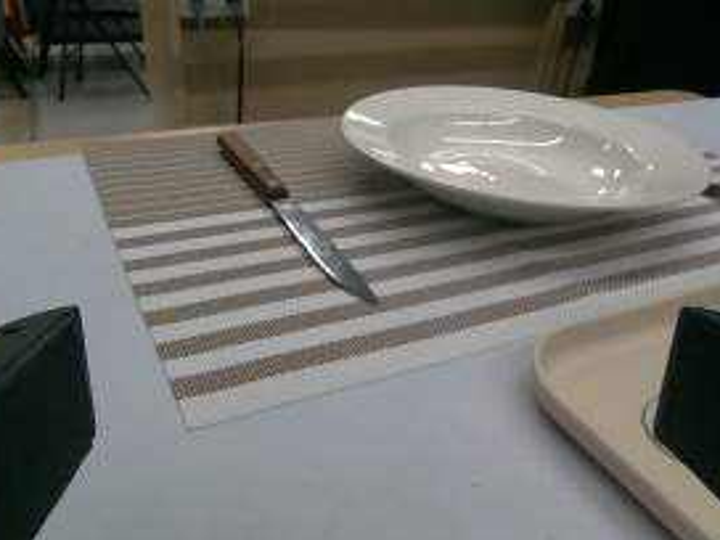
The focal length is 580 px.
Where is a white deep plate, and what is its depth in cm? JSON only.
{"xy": [528, 157], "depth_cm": 39.4}
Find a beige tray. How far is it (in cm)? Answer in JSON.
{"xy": [602, 356], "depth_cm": 22.6}
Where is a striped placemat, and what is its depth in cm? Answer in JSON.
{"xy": [268, 340], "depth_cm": 22.9}
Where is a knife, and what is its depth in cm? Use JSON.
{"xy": [321, 250], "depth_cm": 28.8}
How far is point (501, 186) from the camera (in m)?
0.35
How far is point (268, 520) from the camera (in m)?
0.16
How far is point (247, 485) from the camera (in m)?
0.17
